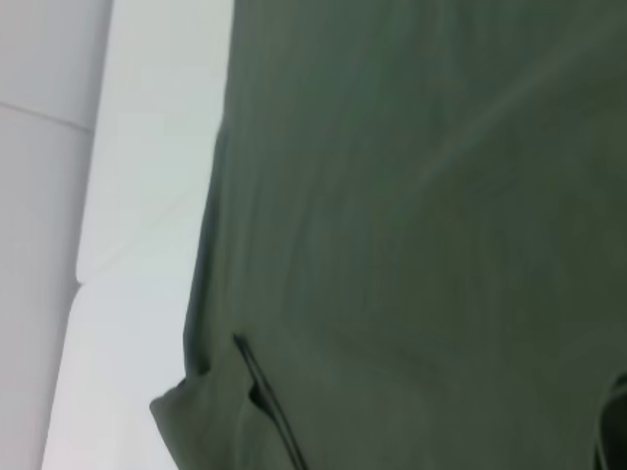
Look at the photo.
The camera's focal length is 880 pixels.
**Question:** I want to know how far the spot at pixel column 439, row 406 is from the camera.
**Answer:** Around 33.0 centimeters

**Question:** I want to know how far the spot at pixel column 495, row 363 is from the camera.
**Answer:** Around 30.7 centimeters

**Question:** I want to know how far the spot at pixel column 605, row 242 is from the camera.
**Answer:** Around 27.3 centimeters

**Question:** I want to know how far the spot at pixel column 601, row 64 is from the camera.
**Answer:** Around 29.3 centimeters

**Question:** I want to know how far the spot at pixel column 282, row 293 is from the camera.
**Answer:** Around 47.0 centimeters

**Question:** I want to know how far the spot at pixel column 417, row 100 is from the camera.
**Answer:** Around 39.4 centimeters

